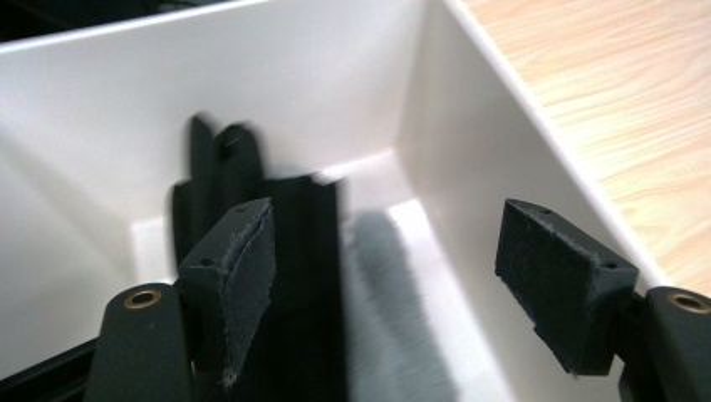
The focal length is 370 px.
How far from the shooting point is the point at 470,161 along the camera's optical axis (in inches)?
8.23

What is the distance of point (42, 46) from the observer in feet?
0.512

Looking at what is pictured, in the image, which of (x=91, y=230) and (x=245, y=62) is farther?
(x=91, y=230)

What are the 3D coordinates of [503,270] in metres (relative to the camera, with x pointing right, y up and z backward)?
(0.042, -0.020, -0.104)

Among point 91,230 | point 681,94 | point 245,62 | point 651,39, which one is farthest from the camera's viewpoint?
point 651,39

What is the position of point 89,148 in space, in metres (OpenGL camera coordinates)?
(-0.151, 0.030, -0.204)

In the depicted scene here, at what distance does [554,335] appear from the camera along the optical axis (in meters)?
0.081

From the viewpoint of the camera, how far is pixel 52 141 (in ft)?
0.630

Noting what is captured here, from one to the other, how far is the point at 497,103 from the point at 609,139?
204 mm

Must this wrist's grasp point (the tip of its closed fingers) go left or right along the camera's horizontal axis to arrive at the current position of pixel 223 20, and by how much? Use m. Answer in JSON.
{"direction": "left", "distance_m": 0.070}

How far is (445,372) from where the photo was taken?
9.10 inches

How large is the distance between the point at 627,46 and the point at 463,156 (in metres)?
0.289

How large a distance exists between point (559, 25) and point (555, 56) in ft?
0.150

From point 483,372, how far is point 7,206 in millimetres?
279

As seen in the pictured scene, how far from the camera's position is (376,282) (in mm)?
254

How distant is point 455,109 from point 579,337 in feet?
0.502

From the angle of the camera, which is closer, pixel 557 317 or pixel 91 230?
pixel 557 317

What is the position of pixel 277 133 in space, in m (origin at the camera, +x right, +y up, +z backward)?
(-0.051, 0.045, -0.239)

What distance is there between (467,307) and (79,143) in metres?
0.255

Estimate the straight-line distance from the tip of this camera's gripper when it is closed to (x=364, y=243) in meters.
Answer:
0.154

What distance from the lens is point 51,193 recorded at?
0.204 m

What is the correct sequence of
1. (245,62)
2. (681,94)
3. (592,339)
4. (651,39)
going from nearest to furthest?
(592,339) < (245,62) < (681,94) < (651,39)

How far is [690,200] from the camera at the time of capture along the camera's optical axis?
0.288m

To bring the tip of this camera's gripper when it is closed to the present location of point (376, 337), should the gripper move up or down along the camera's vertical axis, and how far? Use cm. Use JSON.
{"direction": "down", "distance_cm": 8.2}

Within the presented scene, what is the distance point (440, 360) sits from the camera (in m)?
0.234

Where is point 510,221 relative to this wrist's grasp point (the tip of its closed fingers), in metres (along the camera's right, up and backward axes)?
(0.032, 0.002, 0.016)
